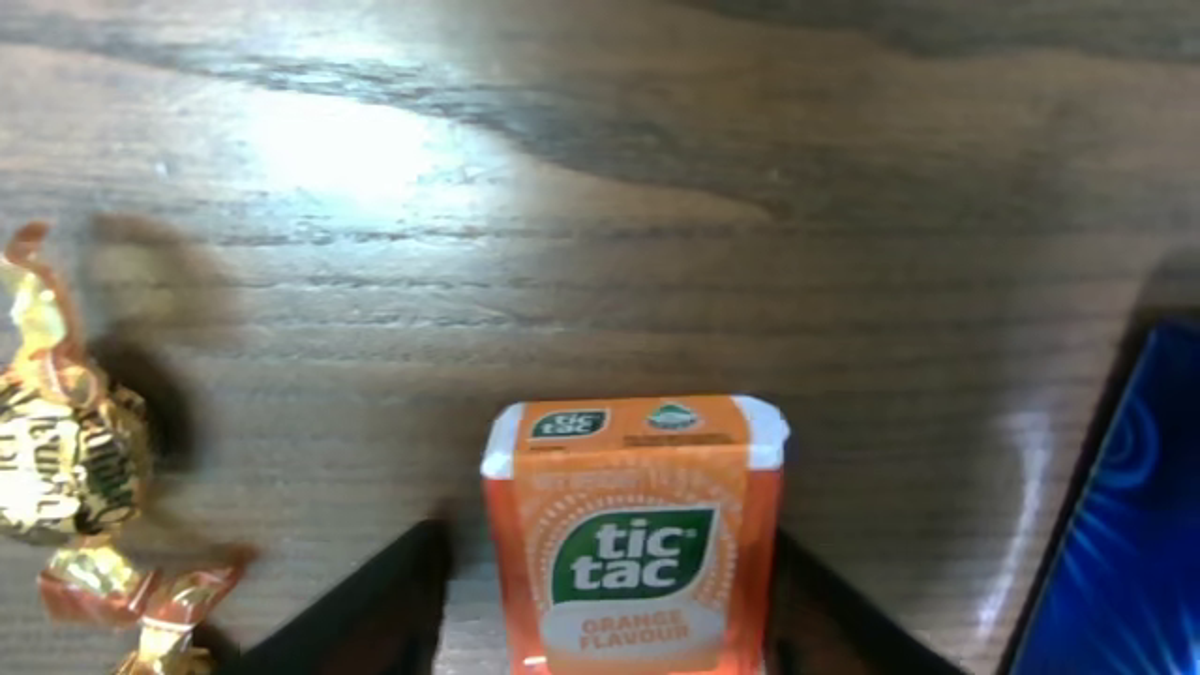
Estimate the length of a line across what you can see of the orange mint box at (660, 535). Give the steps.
Physical span ~ 3.6 cm
Edges: (494, 535), (773, 535)
Span in the image = 773 - 494 = 279 px
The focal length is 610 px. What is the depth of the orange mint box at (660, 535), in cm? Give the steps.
Depth = focal length * physical span / span in the image = 610 * 3.6 / 279 = 7.9 cm
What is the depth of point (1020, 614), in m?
0.11
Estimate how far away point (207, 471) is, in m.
0.09
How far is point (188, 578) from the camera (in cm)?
9.4
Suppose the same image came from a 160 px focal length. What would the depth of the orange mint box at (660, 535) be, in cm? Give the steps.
Depth = focal length * physical span / span in the image = 160 * 3.6 / 279 = 2.1 cm
